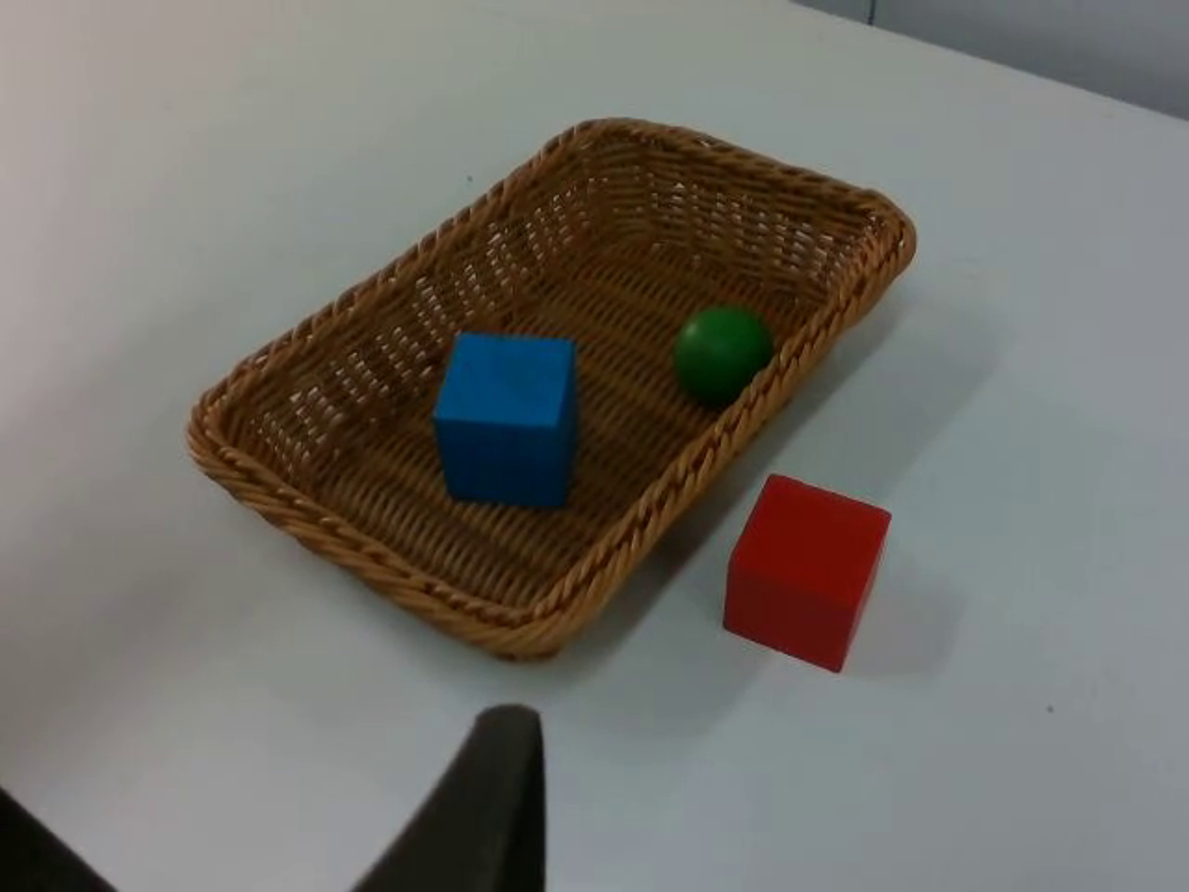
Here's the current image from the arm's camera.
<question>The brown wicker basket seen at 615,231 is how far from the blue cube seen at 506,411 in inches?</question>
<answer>around 7.6 in</answer>
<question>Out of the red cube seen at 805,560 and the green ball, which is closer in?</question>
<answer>the red cube</answer>
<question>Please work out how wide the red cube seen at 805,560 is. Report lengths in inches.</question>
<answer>around 2.0 in</answer>
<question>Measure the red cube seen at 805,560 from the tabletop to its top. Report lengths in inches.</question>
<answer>around 1.9 in</answer>
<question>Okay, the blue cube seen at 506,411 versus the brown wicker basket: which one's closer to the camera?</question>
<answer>the blue cube</answer>
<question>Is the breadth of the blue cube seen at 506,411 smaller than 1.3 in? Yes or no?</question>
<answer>no</answer>
